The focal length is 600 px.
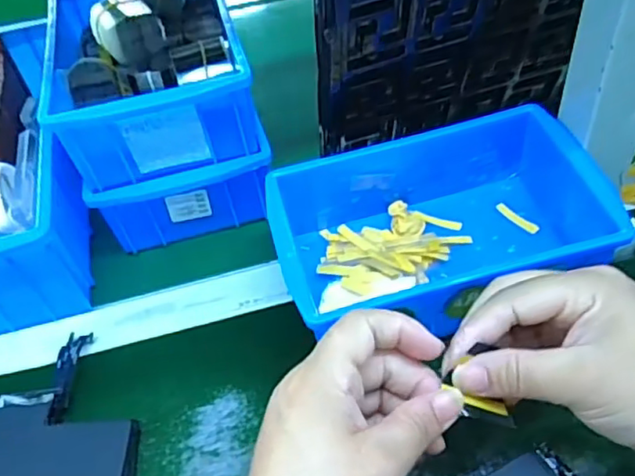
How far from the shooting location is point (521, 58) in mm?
452

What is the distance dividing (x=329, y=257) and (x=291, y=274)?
0.083 metres

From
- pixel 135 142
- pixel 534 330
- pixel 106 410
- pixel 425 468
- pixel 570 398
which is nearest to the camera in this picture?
pixel 570 398

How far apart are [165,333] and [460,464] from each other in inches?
8.45

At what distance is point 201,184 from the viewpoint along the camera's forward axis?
0.447 m

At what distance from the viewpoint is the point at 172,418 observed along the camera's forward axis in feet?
1.200

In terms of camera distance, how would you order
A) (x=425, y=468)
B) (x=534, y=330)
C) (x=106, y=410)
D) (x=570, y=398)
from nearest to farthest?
1. (x=570, y=398)
2. (x=534, y=330)
3. (x=425, y=468)
4. (x=106, y=410)

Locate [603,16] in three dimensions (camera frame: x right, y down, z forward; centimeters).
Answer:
(15.9, -12.1, 34.5)

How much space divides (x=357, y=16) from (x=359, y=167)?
10.6 cm

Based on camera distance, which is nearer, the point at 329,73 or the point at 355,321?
the point at 355,321

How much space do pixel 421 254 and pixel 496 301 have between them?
0.519 ft

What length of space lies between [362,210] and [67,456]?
255 mm

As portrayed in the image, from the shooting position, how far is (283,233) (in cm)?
37.6

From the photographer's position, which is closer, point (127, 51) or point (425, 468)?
point (425, 468)

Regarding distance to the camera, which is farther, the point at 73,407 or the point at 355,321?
the point at 73,407

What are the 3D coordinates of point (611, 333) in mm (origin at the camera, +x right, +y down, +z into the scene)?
(117, 38, 231)

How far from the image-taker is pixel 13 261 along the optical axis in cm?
38.7

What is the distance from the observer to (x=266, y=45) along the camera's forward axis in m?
0.608

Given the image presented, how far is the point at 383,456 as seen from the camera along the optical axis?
215mm

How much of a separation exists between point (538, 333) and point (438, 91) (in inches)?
8.85

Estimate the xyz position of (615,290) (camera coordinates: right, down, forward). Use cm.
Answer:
(12.1, 2.2, 23.8)

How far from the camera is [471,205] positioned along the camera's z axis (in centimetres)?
45.5

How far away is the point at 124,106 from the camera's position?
40.0cm
